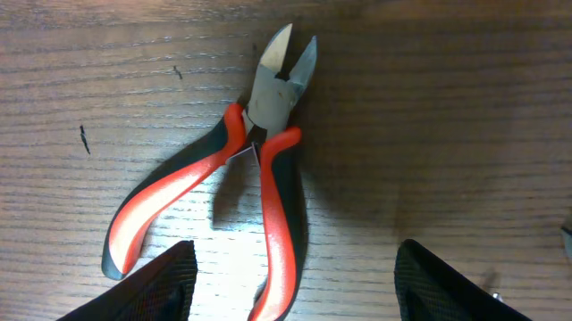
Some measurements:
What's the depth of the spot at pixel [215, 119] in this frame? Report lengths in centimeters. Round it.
Measured from the camera, the spot at pixel [215, 119] is 10 cm away.
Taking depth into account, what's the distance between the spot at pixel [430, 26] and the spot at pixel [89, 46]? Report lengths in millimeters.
Measured point to point, the spot at pixel [430, 26] and the spot at pixel [89, 46] are 107 mm apart.
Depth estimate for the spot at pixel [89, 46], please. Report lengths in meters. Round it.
From where the picture was taken, the spot at pixel [89, 46] is about 0.09 m away.
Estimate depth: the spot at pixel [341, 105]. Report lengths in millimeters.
From where the picture was taken, the spot at pixel [341, 105] is about 92 mm away.
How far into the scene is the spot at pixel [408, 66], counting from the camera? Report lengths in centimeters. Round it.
The spot at pixel [408, 66] has a depth from the camera of 9 cm.
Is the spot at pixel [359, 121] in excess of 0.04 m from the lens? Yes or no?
Yes.
